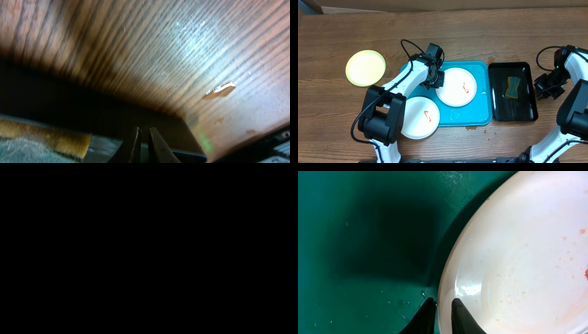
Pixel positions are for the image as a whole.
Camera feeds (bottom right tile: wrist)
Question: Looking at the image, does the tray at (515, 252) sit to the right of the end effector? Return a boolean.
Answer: true

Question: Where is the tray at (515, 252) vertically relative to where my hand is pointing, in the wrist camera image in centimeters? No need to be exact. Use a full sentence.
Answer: Measured in the wrist cam image, the tray at (515, 252)'s vertical distance from the end effector's aim line is 3 cm up.

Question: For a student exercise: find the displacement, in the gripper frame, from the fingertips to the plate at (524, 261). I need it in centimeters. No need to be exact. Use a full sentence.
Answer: Expressed in the hand's own frame, the displacement to the plate at (524, 261) is 6 cm to the right, 2 cm up and 2 cm forward.

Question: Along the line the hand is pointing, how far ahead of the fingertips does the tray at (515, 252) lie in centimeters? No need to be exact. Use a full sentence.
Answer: For the fingertips to be even with the tray at (515, 252), the arm must advance 2 cm.

